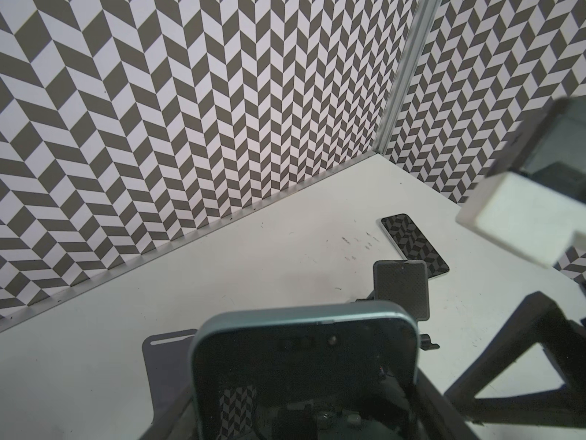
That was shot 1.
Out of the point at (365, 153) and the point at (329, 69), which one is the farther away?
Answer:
point at (365, 153)
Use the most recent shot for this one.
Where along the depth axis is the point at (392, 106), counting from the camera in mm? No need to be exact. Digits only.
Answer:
677
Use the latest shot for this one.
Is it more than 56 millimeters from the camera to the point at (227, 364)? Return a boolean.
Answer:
True
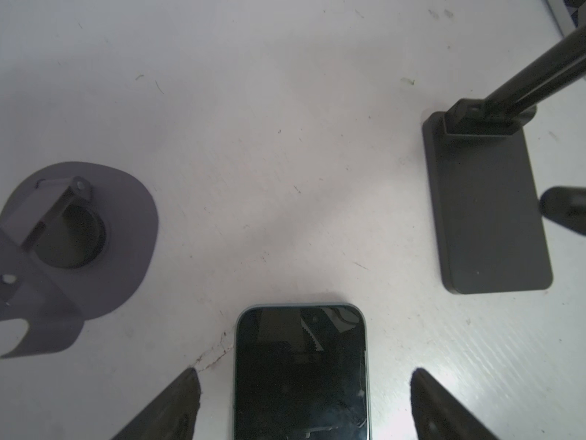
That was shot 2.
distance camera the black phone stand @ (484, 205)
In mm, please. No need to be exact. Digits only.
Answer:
164
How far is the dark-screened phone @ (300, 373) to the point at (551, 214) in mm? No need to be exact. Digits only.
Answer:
132
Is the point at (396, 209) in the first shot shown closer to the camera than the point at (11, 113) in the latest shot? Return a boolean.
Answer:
False
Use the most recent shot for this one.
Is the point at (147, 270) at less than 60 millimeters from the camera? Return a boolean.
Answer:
False
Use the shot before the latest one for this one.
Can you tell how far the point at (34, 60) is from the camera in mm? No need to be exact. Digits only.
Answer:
239
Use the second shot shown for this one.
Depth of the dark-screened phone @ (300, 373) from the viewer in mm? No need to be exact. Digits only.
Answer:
130
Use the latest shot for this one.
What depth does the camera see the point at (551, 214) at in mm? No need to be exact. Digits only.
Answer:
100
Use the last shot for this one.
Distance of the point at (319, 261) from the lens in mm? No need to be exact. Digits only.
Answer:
151
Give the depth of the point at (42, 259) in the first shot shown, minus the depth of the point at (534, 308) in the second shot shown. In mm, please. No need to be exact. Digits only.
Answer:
167
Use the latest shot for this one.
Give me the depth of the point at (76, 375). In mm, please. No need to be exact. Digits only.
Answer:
125
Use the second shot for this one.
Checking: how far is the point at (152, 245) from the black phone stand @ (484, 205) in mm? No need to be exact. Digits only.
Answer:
210
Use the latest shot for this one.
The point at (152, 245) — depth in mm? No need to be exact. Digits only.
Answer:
142
